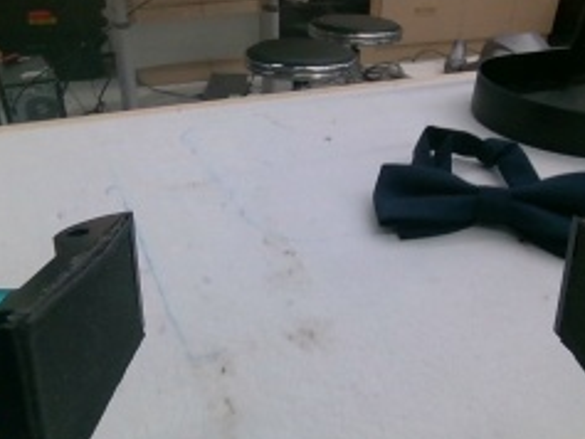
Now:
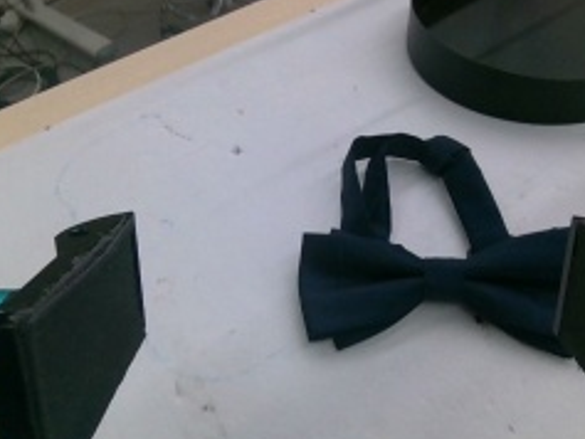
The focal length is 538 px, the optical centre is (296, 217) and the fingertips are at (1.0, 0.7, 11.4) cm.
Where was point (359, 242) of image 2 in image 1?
[426, 170]
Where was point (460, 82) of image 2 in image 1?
[515, 119]
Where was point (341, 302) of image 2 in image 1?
[408, 204]
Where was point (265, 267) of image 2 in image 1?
[345, 194]
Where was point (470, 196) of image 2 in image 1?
[517, 171]
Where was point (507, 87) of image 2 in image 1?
[553, 121]
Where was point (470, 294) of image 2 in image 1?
[515, 212]
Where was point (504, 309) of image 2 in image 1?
[545, 223]
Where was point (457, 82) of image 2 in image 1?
[513, 119]
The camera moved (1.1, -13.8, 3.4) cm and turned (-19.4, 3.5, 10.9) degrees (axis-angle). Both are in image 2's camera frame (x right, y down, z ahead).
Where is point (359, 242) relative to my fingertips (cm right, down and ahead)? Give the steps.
Same point in image 1: (426, 170)
Lens distortion: small
Corrected for the turn = (426, 170) rotated by (19.4, -3.5, -10.9) degrees = (372, -48)
Shift in y = -48 − 242 = -290 px
Pixels from centre = -48 − 217 = -265 px
Depth = (focal length × move down − pixels from centre × move ahead) ÷ shift = (538 × (-13.8) − (-265) × 3.4) ÷ (-290) = (-7424.4 − (-901)) ÷ (-290) = -6523.4 ÷ (-290) = 22.5 cm
Right of the camera = (x − centre x) × depth ÷ focal length = (359 − 296) × 22.5 ÷ 538 = 2.6 cm
Down from the camera = (y − centre y) × depth ÷ focal length = (242 − 217) × 22.5 ÷ 538 = 1.0 cm
From the fingertips = (right, down, depth) − fingertips = (2.6, 1.0, 22.5) − (1.0, 0.7, 11.4) = (1.6, 0.3, 11.1) cm
If I closed now, would that point be between the fingertips? no
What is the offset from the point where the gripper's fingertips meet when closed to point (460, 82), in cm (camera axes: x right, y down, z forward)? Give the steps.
Same point in image 1: (515, 119)
Lens distortion: small
Corrected for the turn = (515, 119) rotated by (19.4, -3.5, -10.9) degrees = (462, -128)
Shift in y = -128 − 82 = -210 px
Pixels from centre = -128 − 217 = -345 px
Depth = (focal length × move down − pixels from centre × move ahead) ÷ shift = (538 × (-13.8) − (-345) × 3.4) ÷ (-210) = (-7424.4 − (-1173)) ÷ (-210) = -6251.4 ÷ (-210) = 29.8 cm
Right of the camera = (x − centre x) × depth ÷ focal length = (460 − 296) × 29.8 ÷ 538 = 9.1 cm
Down from the camera = (y − centre y) × depth ÷ focal length = (82 − 217) × 29.8 ÷ 538 = -7.5 cm
From the fingertips = (right, down, depth) − fingertips = (9.1, -7.5, 29.8) − (1.0, 0.7, 11.4) = (8.1, -8.2, 18.4) cm
If I closed now, would that point be between the fingertips? no
